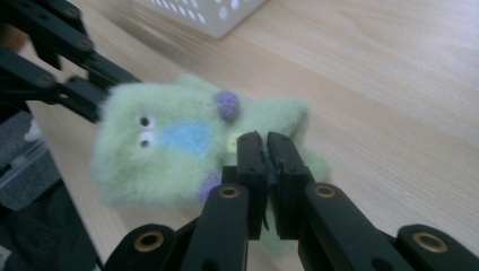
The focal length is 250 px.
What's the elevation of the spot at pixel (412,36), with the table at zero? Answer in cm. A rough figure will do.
0
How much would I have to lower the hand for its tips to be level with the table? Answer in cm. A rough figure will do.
4
